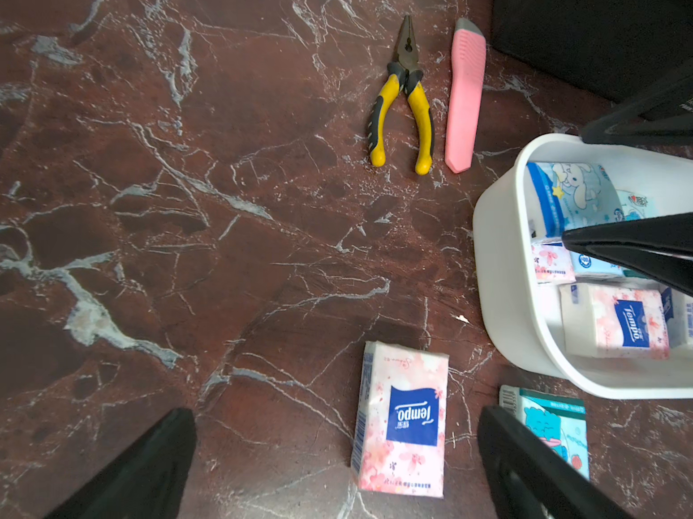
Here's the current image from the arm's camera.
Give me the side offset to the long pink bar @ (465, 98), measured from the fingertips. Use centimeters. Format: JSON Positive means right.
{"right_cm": 11.9}
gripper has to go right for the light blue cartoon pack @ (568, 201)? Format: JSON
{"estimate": true}
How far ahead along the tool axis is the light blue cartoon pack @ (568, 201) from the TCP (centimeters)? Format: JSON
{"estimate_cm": 13.8}
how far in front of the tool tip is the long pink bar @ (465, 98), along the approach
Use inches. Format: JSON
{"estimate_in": 9.6}
